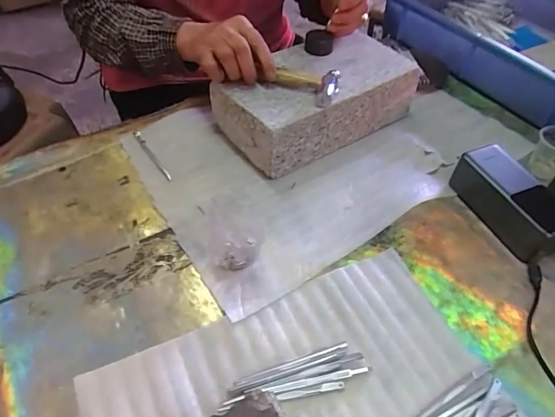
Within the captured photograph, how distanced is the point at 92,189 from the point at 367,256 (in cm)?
32.8

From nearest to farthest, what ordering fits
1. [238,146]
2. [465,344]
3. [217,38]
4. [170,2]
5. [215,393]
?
[215,393] < [465,344] < [217,38] < [238,146] < [170,2]

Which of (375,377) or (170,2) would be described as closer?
(375,377)

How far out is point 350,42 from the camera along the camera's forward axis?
55.5cm

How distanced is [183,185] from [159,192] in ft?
0.10

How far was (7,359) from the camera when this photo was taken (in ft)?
1.11

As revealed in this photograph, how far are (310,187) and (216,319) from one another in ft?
0.65

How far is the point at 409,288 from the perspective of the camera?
39.4cm

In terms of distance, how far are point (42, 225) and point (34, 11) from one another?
7.082 ft

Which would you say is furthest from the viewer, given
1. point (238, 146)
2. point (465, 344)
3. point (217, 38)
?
point (238, 146)

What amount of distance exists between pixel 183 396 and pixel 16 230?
26.8cm

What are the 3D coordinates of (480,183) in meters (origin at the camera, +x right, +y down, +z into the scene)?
(0.234, -0.029, 0.457)

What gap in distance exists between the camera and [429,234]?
1.450 feet

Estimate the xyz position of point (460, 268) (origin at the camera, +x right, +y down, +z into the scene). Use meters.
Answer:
(0.192, 0.063, 0.415)

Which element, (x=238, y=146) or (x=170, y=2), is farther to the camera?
(x=170, y=2)

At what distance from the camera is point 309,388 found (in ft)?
1.07

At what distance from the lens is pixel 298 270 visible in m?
0.40

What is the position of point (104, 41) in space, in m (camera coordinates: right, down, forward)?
(-0.255, -0.247, 0.584)

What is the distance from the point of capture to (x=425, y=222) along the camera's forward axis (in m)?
0.45

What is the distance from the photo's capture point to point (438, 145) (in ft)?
1.80

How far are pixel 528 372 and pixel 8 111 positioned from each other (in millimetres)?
925

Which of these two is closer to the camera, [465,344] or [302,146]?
[465,344]

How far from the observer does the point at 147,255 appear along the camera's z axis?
414 millimetres
